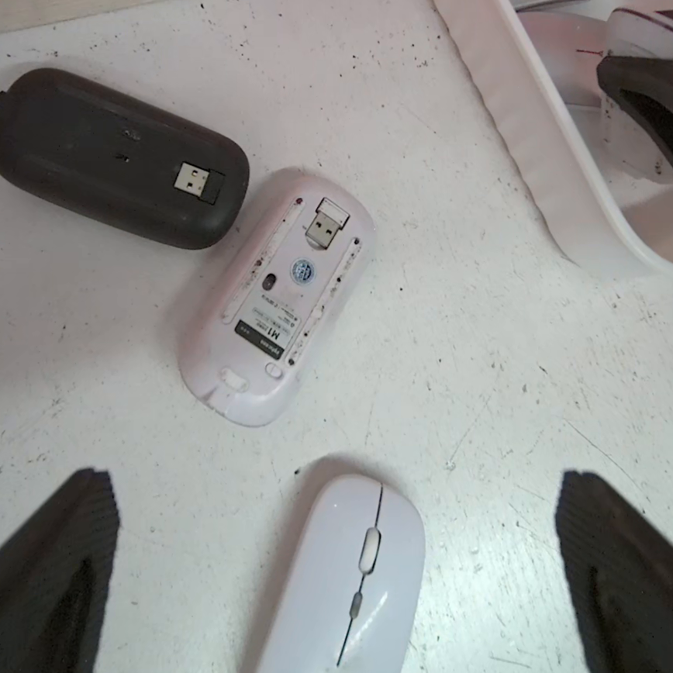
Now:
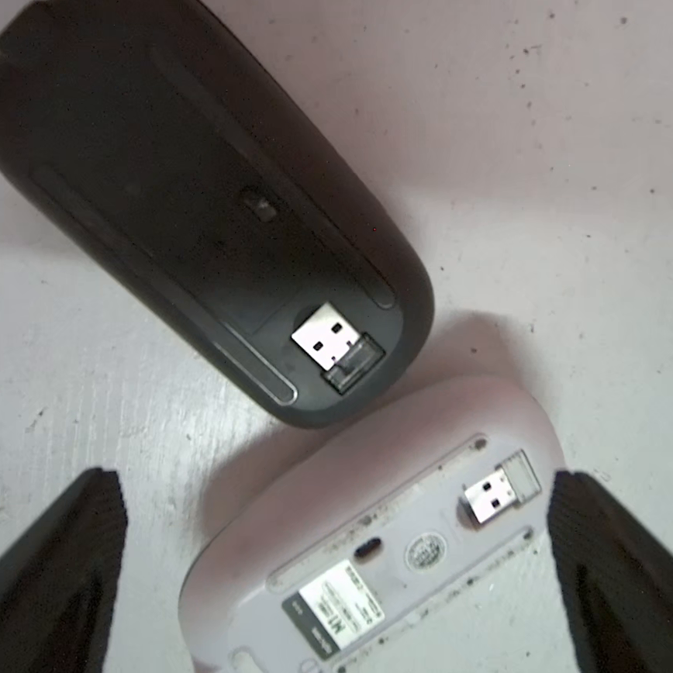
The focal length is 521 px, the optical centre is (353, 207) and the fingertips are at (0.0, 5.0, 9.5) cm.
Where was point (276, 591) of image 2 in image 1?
[227, 322]
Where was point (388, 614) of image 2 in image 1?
[301, 316]
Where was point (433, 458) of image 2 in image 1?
[278, 218]
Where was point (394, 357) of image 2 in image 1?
[232, 178]
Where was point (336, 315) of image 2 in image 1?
[191, 167]
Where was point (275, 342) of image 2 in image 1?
[166, 193]
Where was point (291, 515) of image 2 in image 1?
[217, 286]
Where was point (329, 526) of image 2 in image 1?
[240, 276]
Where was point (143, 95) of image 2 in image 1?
[60, 108]
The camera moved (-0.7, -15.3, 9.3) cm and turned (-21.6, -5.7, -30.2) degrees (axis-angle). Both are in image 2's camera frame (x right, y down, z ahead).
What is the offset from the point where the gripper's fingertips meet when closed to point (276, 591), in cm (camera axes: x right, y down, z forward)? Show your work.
Same point in image 1: (227, 322)
Lens distortion: small
With the camera's turn undone = (227, 322) rotated by (21.6, 5.7, 30.2) degrees = (289, 66)
Parallax in y = 66 - 591 = -525 px
Pixels from centre = 66 - 207 = -141 px
Depth = (focal length * move down - pixels from centre * move ahead) / parallax = (521 * (-15.3) - (-141) * 9.3) / (-525) = (-7971.3 - (-1311.3)) / (-525) = -6660 / (-525) = 12.7 cm
Right of the camera: about -1.9 cm
Down from the camera: about 8.8 cm
Offset = (right, down, depth) - fingertips = (-1.9, 8.8, 12.7) - (0.0, 5.0, 9.5) = (-1.9, 3.8, 3.2) cm
Between the fingers? no
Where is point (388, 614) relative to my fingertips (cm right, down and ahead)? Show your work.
Same point in image 1: (301, 316)
Lens distortion: small
With the camera's turn undone = (301, 316) rotated by (21.6, 5.7, 30.2) degrees = (355, 99)
Parallax in y = 99 - 614 = -515 px
Pixels from centre = 99 - 207 = -108 px
Depth = (focal length * move down - pixels from centre * move ahead) / parallax = (521 * (-15.3) - (-108) * 9.3) / (-515) = (-7971.3 - (-1004.4)) / (-515) = -6966.9 / (-515) = 13.5 cm
Right of the camera: about 0.9 cm
Down from the camera: about 9.9 cm
Offset = (right, down, depth) - fingertips = (0.9, 9.9, 13.5) - (0.0, 5.0, 9.5) = (0.9, 4.9, 4.0) cm
Between the fingers? no
